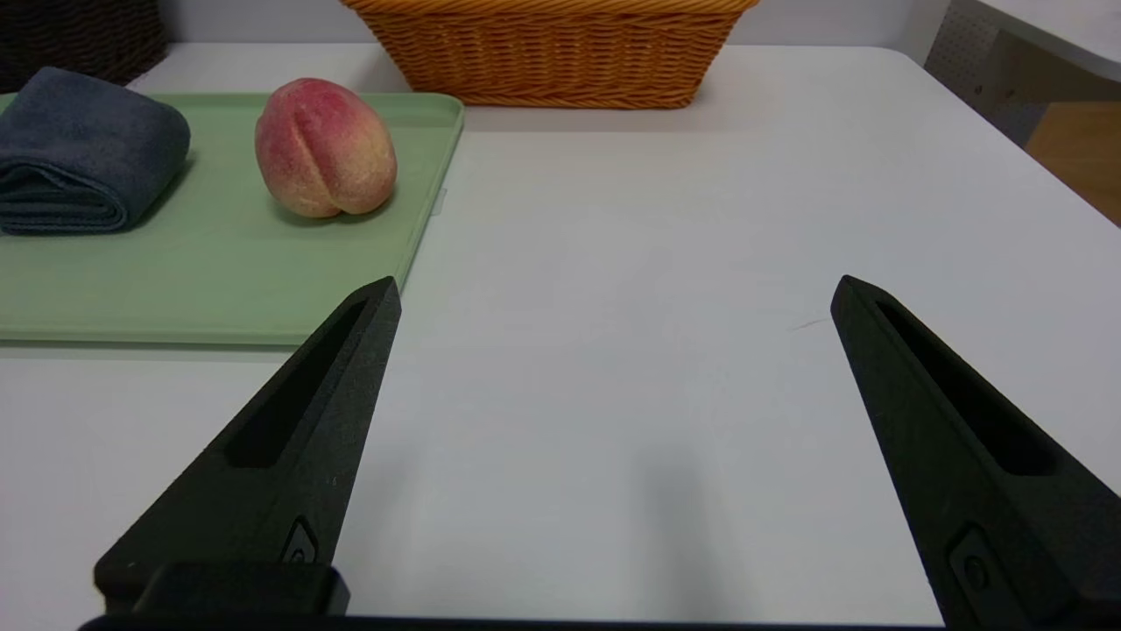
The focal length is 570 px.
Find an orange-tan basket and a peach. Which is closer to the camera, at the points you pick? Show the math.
Orange-tan basket: pixel (539, 53), depth ≈ 41.5 cm
Peach: pixel (325, 143), depth ≈ 28.9 cm
Compare the depths: 28.9 < 41.5
Closer to the camera: peach
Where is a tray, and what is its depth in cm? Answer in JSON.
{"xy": [231, 272], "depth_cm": 29.6}
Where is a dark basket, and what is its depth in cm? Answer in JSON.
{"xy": [99, 38], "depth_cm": 47.1}
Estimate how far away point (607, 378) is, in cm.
24.7
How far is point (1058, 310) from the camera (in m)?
0.279
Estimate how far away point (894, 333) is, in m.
0.096
